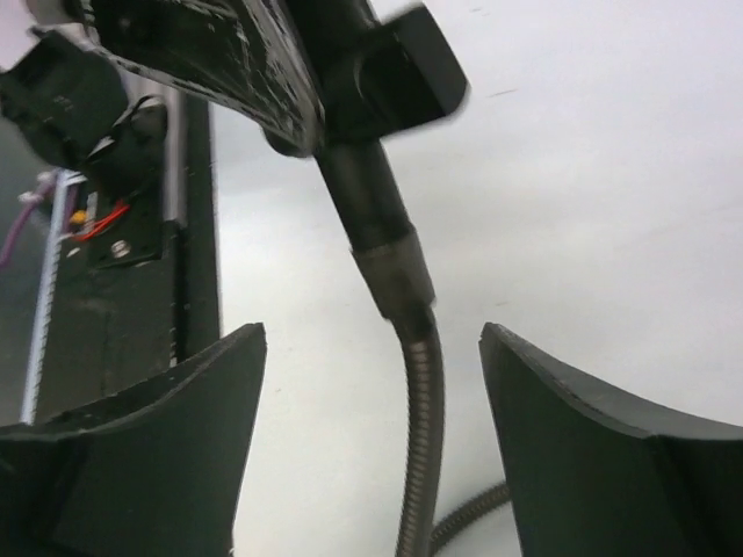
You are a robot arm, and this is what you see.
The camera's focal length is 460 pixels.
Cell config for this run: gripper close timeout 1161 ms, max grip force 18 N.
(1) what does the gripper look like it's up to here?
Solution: Possibly lining up to grasp a hanging part
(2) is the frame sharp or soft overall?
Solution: Soft
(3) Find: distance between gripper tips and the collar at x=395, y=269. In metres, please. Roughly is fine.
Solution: 0.02 meters
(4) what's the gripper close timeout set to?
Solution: The gripper close timeout is 1161 ms.
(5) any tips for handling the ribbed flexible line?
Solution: Grip it gently and avoid kinking it or bending it tightly near the end fitting.
